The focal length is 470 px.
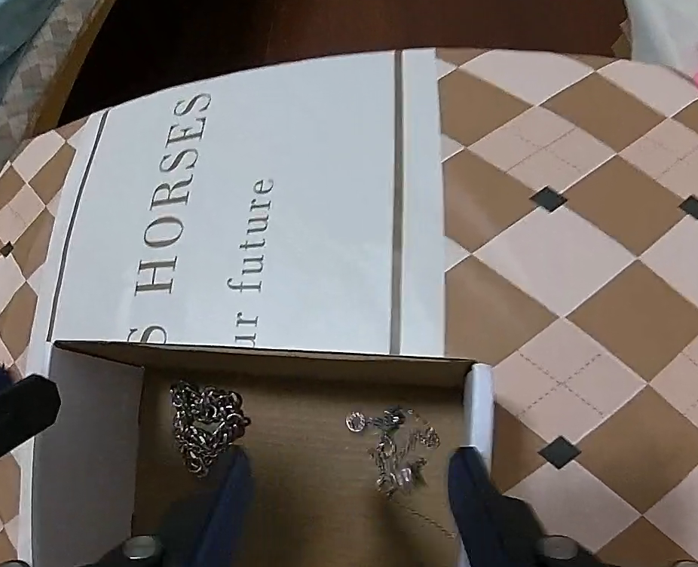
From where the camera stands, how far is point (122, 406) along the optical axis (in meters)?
0.214

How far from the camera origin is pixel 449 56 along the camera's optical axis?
0.838ft

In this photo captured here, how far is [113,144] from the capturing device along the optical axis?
302mm

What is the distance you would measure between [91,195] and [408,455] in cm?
27.0

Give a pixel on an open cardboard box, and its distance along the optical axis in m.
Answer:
(307, 550), 0.188 m

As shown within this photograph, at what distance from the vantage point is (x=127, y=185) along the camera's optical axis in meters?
0.283

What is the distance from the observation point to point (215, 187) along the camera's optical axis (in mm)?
263

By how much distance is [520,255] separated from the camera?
209 mm

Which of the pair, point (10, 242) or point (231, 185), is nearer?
point (231, 185)

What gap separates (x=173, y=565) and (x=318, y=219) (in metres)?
0.192

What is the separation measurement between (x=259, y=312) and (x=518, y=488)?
5.87 inches

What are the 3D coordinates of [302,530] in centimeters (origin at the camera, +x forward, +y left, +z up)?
(19.1, 2.1, -11.2)

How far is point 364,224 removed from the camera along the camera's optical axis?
23.3 centimetres

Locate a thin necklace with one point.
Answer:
[401,449]

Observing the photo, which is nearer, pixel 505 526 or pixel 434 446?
pixel 505 526

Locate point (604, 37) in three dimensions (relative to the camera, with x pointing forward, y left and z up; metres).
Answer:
(0.767, -0.526, 0.532)

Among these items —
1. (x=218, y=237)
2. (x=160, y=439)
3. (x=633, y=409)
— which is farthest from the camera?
(x=218, y=237)

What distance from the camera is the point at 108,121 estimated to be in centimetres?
31.4

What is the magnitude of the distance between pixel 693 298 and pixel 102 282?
333mm

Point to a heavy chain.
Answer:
(205, 422)

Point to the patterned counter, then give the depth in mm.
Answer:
(601, 294), 195 mm
